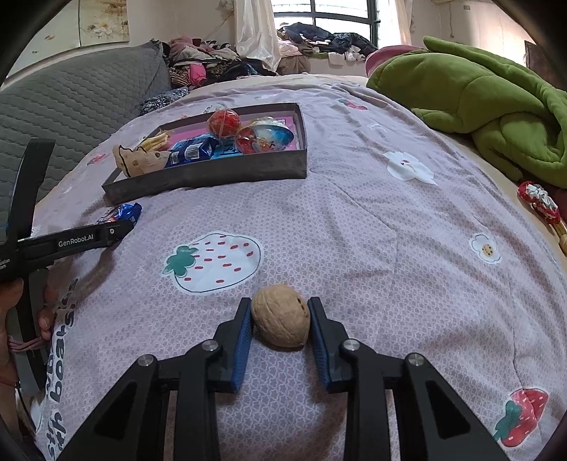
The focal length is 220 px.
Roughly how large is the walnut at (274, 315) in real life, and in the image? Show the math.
Actual size ~ 2.8 cm
Edges: (252, 315), (309, 315)
Size in pixels = 309 - 252 = 57 px
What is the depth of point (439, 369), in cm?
8.3
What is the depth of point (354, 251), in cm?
15.0
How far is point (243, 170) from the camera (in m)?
0.231
